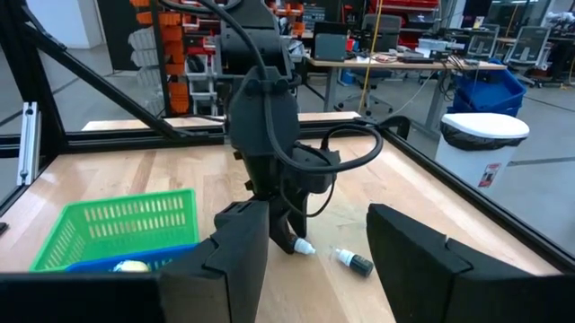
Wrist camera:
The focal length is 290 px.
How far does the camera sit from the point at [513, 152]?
63.5 in.
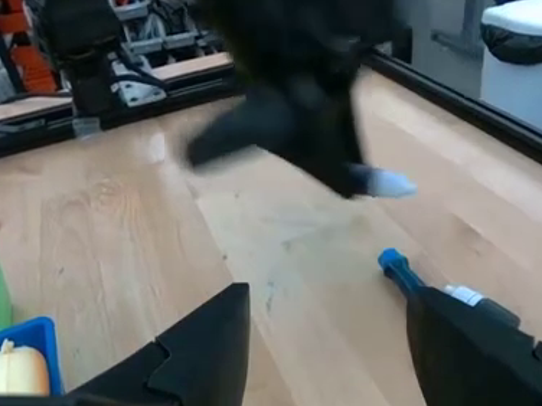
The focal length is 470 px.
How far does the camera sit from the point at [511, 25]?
57.5 in.
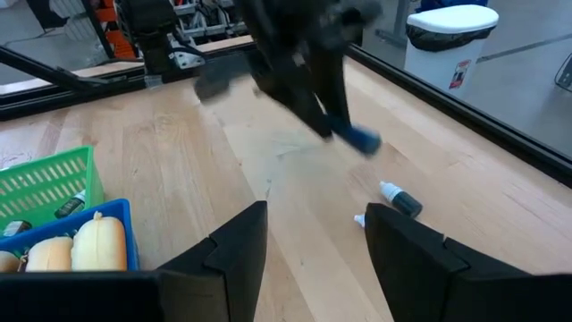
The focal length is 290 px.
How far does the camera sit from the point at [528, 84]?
82.9 in.
